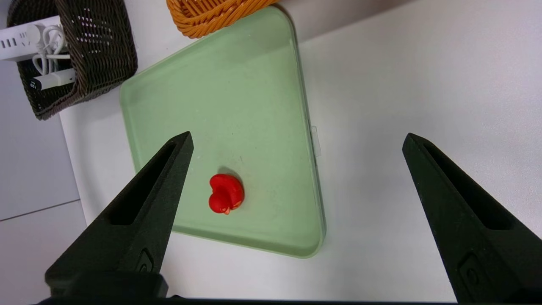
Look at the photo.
compared to the dark basket @ [95, 21], the green tray @ [221, 91] is more to the right in this shot.
Carrying the green tray @ [221, 91] to the power strip means a horizontal move to the left in the frame.
For the red rubber duck to get to the power strip, it must be dragged across the image to the left.
Relative to the power strip, the red rubber duck in camera depth is closer.
Sliding the dark basket @ [95, 21] over to the red rubber duck would move it in the image in this vertical direction: down.
The vertical direction in the picture that takes the green tray @ [221, 91] to the dark basket @ [95, 21] is up.
In this shot, the vertical image direction of the red rubber duck with respect to the power strip is down.
